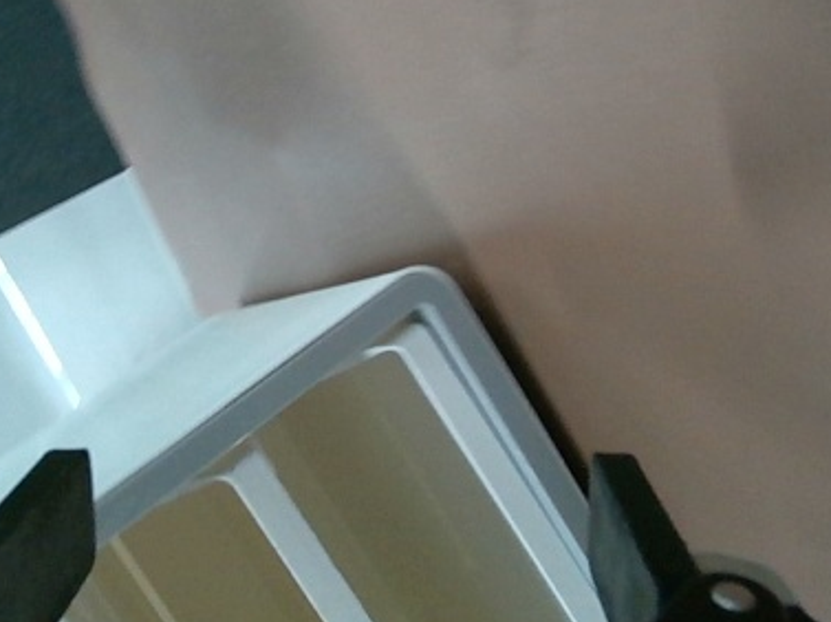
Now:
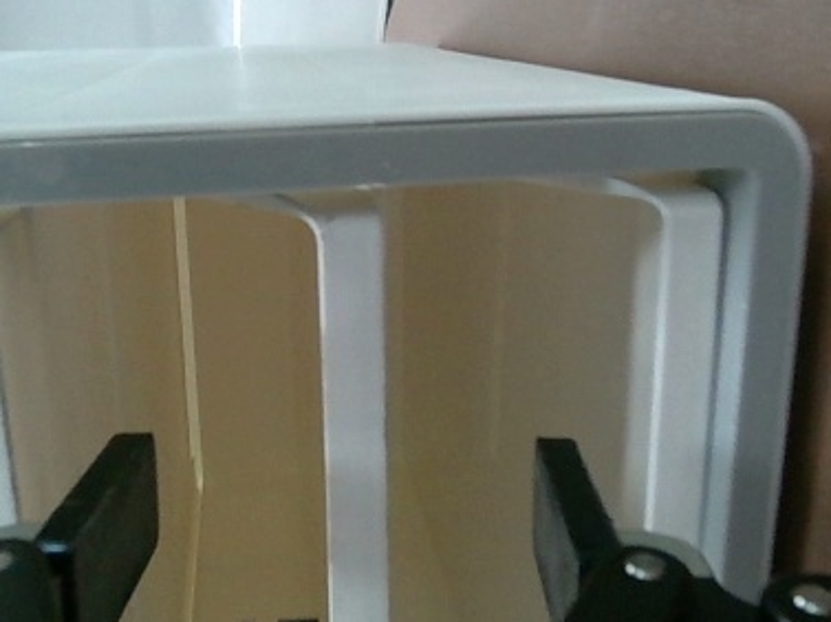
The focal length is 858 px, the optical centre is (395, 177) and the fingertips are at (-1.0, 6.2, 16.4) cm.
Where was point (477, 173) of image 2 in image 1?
[294, 394]
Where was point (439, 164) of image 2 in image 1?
[272, 402]
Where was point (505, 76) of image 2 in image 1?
[286, 319]
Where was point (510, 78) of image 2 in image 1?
[289, 320]
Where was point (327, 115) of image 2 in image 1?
[199, 420]
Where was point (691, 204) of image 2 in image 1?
[410, 336]
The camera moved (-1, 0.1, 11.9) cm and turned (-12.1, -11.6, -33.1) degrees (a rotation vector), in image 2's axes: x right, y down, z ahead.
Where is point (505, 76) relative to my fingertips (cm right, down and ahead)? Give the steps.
In image 1: (286, 319)
Lens distortion: small
Without the rotation = (286, 319) rotated by (12.1, 11.6, 33.1) degrees = (444, 113)
Disparity in x = 444 - 505 = -61 px
Pixels from centre = 444 - 395 = 49 px
Depth = (focal length * move right - pixels from centre * move ahead) / disparity = (858 * (-1) - 49 * 11.9) / (-61) = (-858 - 583.1) / (-61) = -1441.1 / (-61) = 23.6 cm
Right of the camera = (x - centre x) * depth / focal length = (505 - 395) * 23.6 / 858 = 3.0 cm
Down from the camera = (y - centre y) * depth / focal length = (76 - 177) * 23.6 / 858 = -2.8 cm
Offset = (right, down, depth) - fingertips = (3.0, -2.8, 23.6) - (-1.0, 6.2, 16.4) = (4.0, -9.0, 7.2) cm
Between the fingers? no
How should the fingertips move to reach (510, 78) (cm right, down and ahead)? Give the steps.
In image 1: (289, 320)
Lens distortion: small
Without the rotation = (289, 320) rotated by (12.1, 11.6, 33.1) degrees = (446, 115)
Disparity in x = 446 - 510 = -64 px
Pixels from centre = 446 - 395 = 51 px
Depth = (focal length * move right - pixels from centre * move ahead) / disparity = (858 * (-1) - 51 * 11.9) / (-64) = (-858 - 606.9) / (-64) = -1464.9 / (-64) = 22.9 cm
Right of the camera = (x - centre x) * depth / focal length = (510 - 395) * 22.9 / 858 = 3.1 cm
Down from the camera = (y - centre y) * depth / focal length = (78 - 177) * 22.9 / 858 = -2.6 cm
Offset = (right, down, depth) - fingertips = (3.1, -2.6, 22.9) - (-1.0, 6.2, 16.4) = (4.1, -8.8, 6.5) cm
Between the fingers? no
